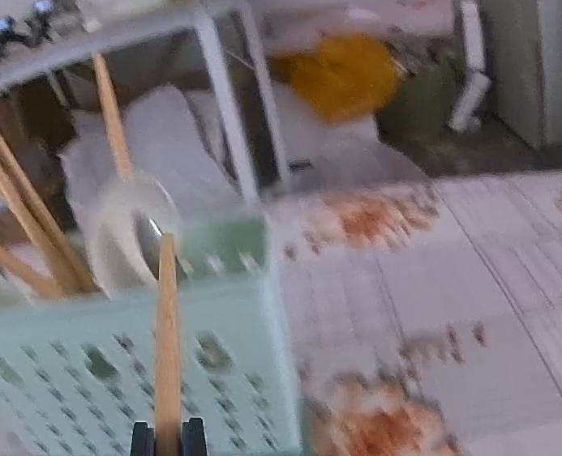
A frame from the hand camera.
(1) how much farther is the spot at (354,19) compared to the spot at (517,377)
I need it in cm. Number only.
Solution: 138
(2) Distance of the spot at (363,158) from the lens? I need it in cm. Number only.
Solution: 139
(3) How far would I have to move to get from the spot at (517,377) to the spot at (490,6) in a straight line? I need it in cm. Number only.
Solution: 183
(4) Compare the depth of the spot at (490,6) and the spot at (28,10). Which is farther?
Solution: spot at (28,10)
(5) Tell me how far into the scene the spot at (401,257) sits, measured from the camera. I need it in cm. Number only.
Solution: 47
(6) Quick one: depth of the spot at (345,226)? I need it in cm. Number only.
Solution: 53
(7) How far would I have to move to get from the spot at (28,10) to the spot at (363,158) in a straight line? I need it in cm. Number only.
Solution: 170
